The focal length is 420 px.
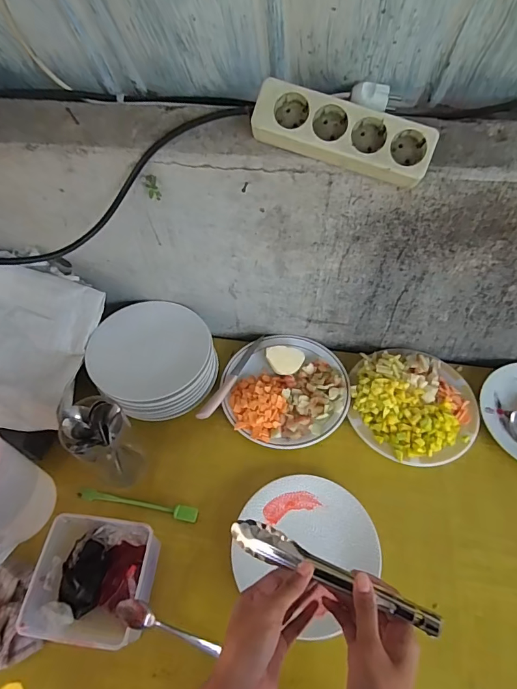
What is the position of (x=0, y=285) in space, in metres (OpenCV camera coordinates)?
(-0.415, -0.094, 0.672)

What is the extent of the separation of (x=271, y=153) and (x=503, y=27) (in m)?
0.268

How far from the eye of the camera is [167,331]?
2.360 ft

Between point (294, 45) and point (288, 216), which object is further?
point (288, 216)

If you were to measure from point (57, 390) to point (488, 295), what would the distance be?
67.9 cm

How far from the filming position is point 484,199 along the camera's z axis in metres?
0.516

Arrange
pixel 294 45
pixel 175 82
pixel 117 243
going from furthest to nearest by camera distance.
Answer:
1. pixel 117 243
2. pixel 175 82
3. pixel 294 45

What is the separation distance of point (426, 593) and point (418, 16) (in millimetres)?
694

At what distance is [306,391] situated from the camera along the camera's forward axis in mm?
725

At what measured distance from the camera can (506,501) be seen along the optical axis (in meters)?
0.633

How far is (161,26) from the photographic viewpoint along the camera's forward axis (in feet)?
1.502

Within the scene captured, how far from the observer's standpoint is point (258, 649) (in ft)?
1.128

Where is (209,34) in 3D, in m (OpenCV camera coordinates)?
(-0.055, -0.345, 0.464)

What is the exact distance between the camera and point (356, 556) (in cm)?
58.3

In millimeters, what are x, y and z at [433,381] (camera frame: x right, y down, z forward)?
(306, 65, 727)

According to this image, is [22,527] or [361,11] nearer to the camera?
[361,11]

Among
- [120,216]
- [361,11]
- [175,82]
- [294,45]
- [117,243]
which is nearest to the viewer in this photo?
[361,11]

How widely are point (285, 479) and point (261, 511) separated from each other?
60 millimetres

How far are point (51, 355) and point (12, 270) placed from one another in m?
0.154

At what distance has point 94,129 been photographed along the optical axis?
1.705 feet

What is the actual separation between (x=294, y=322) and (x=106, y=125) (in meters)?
0.428

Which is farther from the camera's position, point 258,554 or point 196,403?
point 196,403

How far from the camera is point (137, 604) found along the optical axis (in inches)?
19.44
